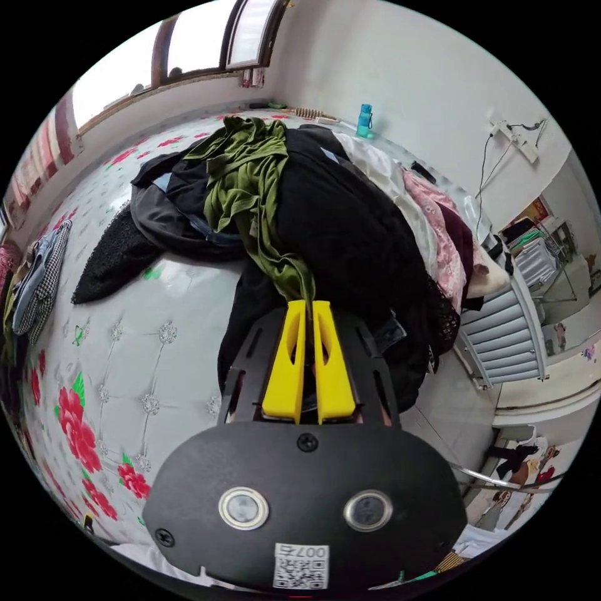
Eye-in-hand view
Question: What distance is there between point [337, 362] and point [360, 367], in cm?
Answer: 1.1 cm.

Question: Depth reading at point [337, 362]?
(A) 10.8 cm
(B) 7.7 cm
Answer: (B)

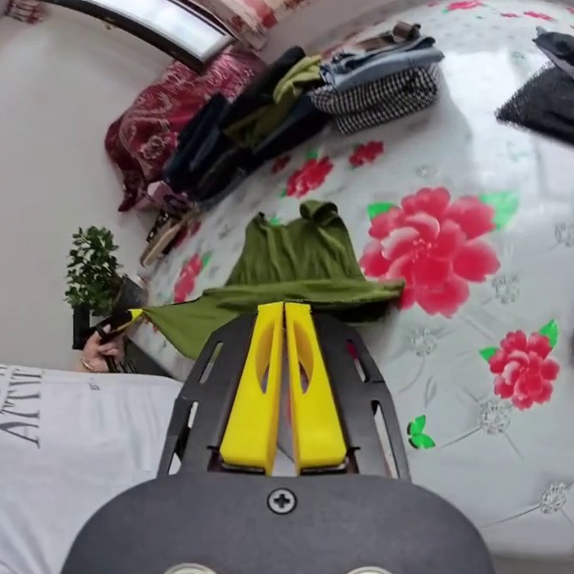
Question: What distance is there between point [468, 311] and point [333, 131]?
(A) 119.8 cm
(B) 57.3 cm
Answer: (B)

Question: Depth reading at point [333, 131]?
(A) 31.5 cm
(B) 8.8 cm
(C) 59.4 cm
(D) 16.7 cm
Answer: (C)

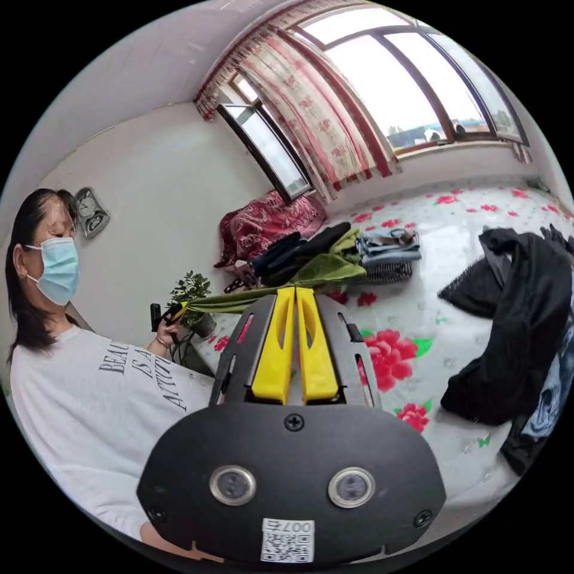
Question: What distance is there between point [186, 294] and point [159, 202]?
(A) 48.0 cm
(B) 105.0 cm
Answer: (B)

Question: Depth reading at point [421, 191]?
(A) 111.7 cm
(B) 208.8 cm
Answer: (A)

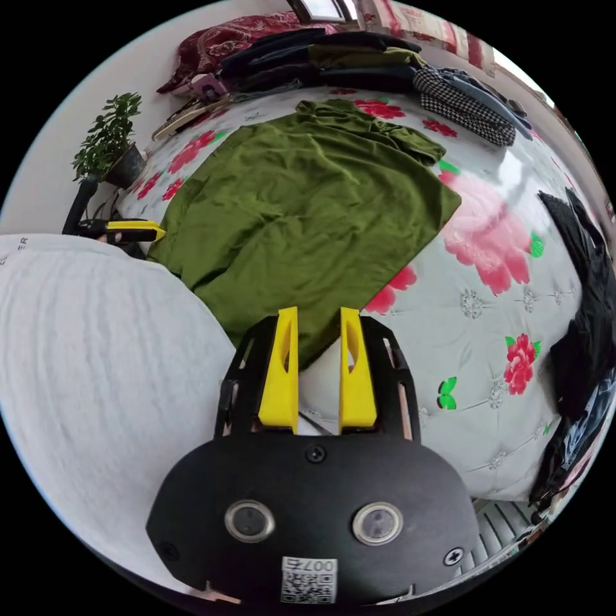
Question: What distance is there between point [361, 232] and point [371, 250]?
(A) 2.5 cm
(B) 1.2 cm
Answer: (A)

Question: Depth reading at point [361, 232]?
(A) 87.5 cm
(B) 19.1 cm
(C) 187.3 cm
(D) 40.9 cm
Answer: (B)

